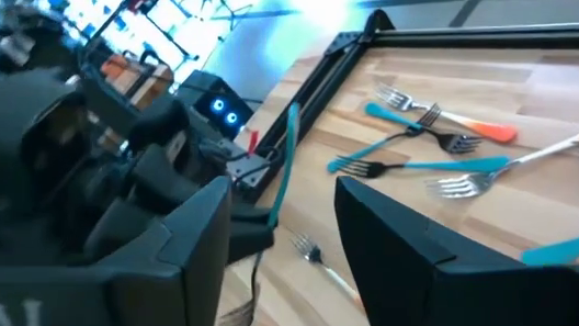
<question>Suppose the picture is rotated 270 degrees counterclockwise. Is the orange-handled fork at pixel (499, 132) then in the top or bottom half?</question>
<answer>Bottom.</answer>
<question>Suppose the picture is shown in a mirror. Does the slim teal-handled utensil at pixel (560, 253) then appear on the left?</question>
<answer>Yes.</answer>
